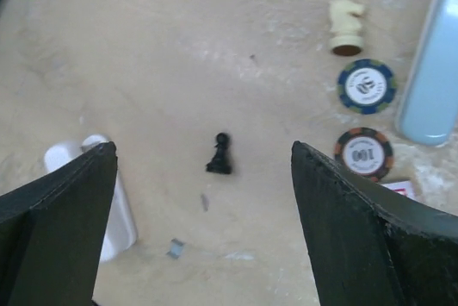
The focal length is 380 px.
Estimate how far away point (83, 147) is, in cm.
35.9
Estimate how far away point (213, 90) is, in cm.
31.3
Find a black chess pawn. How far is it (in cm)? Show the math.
Pixel: (220, 165)
Endpoints: (219, 133), (219, 173)
Apparent span = 173 - 133 = 40 px
Actual span ~ 3.2 cm
Depth = focal length * actual span / apparent span = 380 * 3.2 / 40 = 30.4 cm
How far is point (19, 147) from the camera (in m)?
0.39
